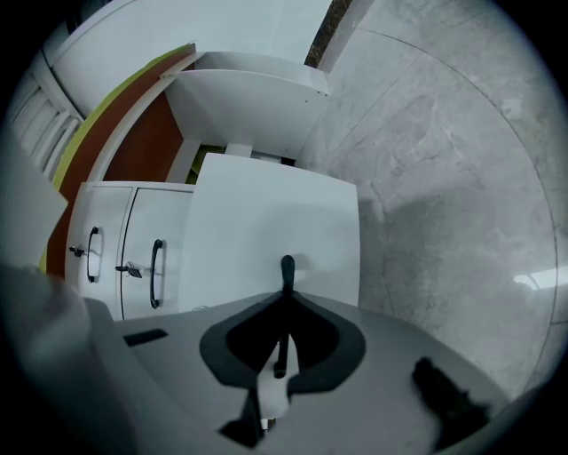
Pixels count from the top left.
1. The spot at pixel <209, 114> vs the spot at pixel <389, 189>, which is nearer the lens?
the spot at pixel <389, 189>
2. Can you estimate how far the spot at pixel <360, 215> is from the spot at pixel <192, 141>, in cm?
I get 92.7 centimeters.
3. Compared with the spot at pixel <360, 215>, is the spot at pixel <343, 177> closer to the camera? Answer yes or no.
no
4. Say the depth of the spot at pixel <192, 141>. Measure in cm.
Somewhere near 61.0 centimeters.
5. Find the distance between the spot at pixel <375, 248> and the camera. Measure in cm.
Estimated at 20.8 centimeters.
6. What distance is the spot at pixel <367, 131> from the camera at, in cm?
Depth: 23.2 centimeters.
